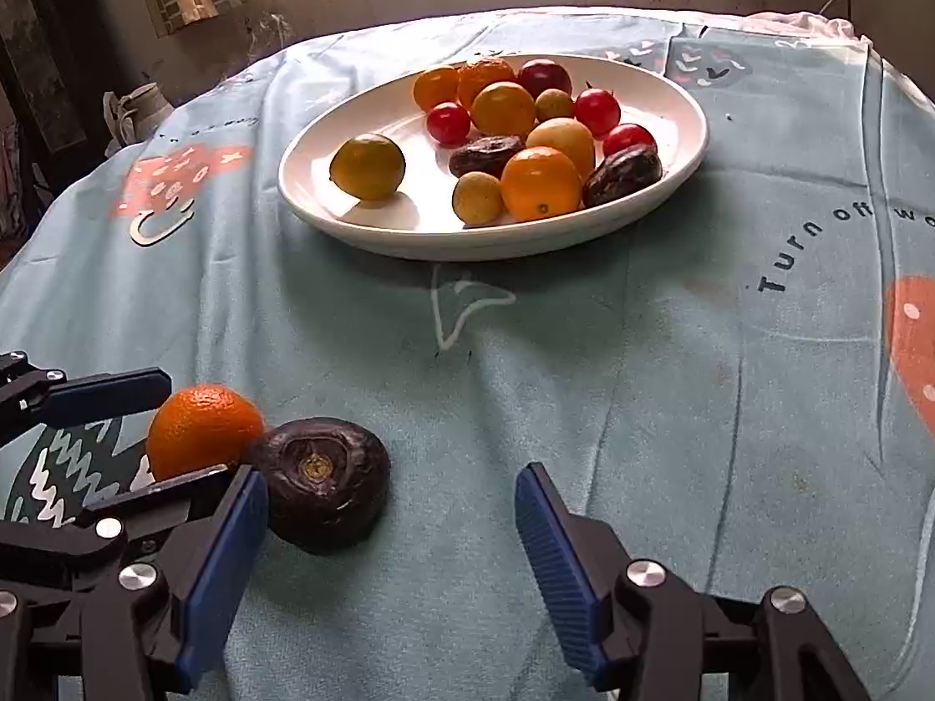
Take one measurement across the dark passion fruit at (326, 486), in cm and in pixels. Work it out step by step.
Actual size ~ 4.5 cm
Edges: (301, 419), (350, 547)
Apparent size = sqrt((350 - 301)**2 + (547 - 419)**2) = 137 px
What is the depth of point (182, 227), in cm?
35.3
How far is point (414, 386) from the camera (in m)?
0.194
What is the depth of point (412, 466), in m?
0.170
